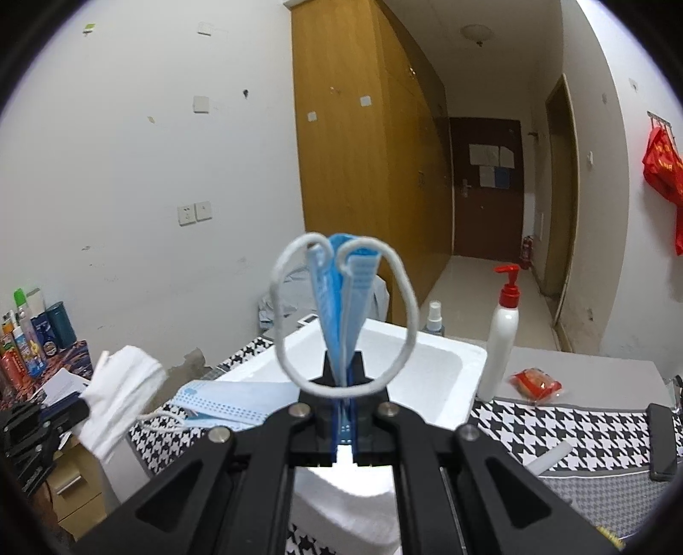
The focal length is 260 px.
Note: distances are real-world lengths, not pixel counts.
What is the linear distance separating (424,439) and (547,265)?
293.6cm

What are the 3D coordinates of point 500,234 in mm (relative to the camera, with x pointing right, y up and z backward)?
(2250, 796, -3178)

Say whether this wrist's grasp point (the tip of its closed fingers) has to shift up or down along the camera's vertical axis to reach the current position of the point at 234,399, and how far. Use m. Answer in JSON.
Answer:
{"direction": "down", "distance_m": 0.028}

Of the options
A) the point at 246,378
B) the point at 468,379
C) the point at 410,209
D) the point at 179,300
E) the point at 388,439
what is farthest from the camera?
the point at 410,209

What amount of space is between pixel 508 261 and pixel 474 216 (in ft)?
2.712

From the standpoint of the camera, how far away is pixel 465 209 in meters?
3.329

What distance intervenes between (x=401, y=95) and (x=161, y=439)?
1941 millimetres

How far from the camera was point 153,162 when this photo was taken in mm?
766

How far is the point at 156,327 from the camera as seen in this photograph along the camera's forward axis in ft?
2.983

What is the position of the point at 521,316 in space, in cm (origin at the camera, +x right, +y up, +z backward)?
(158.4, -23.0, -191.0)

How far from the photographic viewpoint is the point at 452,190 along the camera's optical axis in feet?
10.885

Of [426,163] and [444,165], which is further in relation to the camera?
[444,165]

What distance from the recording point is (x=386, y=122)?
1.182 metres

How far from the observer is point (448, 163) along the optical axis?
9.687ft

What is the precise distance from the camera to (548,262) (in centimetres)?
207.3

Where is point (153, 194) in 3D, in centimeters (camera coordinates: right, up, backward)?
(-76.6, 39.0, -81.0)

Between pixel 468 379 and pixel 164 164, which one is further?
pixel 164 164

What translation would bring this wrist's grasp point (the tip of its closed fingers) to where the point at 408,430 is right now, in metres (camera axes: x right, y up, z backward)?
(0.018, -0.005, 0.062)

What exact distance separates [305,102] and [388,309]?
1413 millimetres

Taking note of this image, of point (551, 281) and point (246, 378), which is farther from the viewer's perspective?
point (551, 281)

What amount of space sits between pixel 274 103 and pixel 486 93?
3171 millimetres

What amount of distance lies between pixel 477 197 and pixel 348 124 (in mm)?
2703

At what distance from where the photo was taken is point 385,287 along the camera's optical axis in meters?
1.480

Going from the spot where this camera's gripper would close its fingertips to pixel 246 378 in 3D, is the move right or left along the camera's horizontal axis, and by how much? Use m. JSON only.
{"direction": "left", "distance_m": 0.079}

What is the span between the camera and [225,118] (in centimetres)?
99.4

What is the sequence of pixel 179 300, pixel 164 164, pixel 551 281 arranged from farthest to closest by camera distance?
pixel 551 281 > pixel 179 300 > pixel 164 164

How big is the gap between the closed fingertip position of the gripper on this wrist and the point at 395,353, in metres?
0.121
